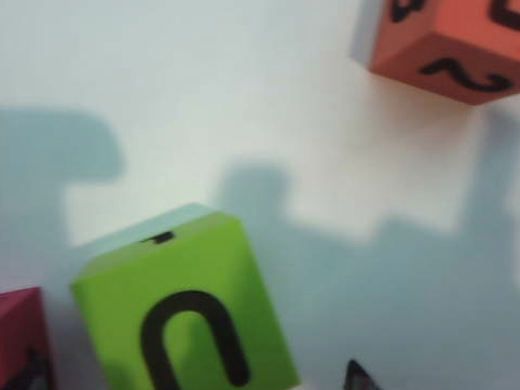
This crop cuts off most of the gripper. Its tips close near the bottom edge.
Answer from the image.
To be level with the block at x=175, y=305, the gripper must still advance 38 millimeters.
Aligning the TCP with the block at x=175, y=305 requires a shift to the left.
